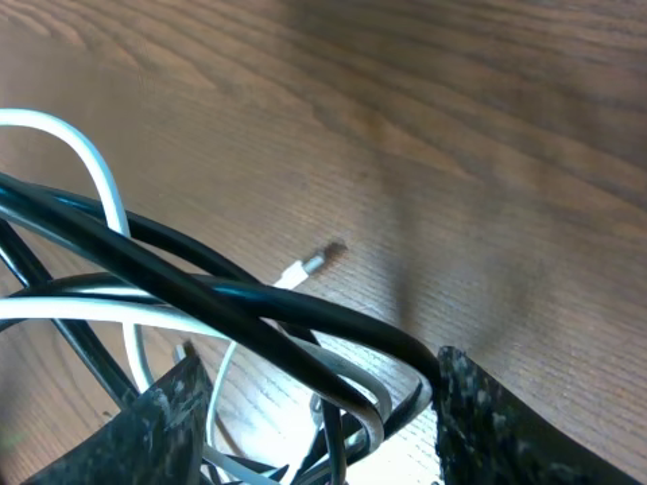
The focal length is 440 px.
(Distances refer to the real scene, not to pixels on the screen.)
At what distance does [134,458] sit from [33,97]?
1.460 ft

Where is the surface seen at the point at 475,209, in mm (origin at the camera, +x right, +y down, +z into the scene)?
(75, -16, 219)

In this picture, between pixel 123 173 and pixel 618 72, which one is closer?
pixel 618 72

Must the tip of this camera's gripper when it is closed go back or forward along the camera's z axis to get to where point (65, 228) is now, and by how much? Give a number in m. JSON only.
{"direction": "back", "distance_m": 0.021}

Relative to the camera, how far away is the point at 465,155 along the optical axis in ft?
0.732

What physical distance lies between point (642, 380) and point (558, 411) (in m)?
0.035

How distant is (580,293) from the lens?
0.197m

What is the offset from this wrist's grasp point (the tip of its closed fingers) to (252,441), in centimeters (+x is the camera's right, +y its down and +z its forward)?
(-3.8, 8.5, 16.5)

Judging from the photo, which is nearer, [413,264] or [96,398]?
[413,264]

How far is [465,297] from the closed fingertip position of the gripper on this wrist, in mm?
143

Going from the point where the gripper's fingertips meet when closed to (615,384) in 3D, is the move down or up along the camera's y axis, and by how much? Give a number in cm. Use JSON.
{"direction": "down", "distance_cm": 2.6}

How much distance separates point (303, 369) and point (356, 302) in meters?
0.152

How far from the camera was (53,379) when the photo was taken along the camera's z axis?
344 mm

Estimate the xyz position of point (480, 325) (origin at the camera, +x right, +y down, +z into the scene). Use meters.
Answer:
(0.075, 0.040, 0.213)

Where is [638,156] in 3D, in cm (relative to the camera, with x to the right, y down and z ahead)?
(13.6, -3.7, 19.3)

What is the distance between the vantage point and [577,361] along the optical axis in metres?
0.195

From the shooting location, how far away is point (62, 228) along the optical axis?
0.243 feet

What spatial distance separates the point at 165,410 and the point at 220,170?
23.4 cm

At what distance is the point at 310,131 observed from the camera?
263 mm

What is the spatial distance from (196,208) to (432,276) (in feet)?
0.538

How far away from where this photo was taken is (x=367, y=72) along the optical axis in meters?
0.250

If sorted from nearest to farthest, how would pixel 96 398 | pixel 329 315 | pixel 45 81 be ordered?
pixel 329 315 < pixel 96 398 < pixel 45 81

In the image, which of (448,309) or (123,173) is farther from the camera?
(123,173)

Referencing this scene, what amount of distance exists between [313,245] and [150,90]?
0.608 ft

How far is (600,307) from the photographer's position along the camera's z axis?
193 mm

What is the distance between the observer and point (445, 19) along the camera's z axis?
23.4 cm

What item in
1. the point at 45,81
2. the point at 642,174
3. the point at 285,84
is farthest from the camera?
the point at 45,81
